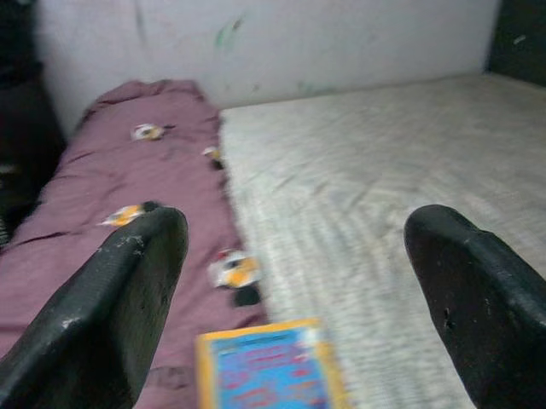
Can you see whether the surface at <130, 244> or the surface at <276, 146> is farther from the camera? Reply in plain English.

As for the surface at <130, 244> and the surface at <276, 146>, the farther away is the surface at <276, 146>.

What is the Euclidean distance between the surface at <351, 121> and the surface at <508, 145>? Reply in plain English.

The straight-line distance between the surface at <351, 121> and the surface at <508, 145> is 43.5 cm.

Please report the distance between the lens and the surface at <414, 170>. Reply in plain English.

In this image, the depth of the surface at <414, 170> is roughly 82.8 cm.

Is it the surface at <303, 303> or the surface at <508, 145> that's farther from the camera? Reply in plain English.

Depth comparison of the surface at <303, 303> and the surface at <508, 145>: the farther is the surface at <508, 145>.

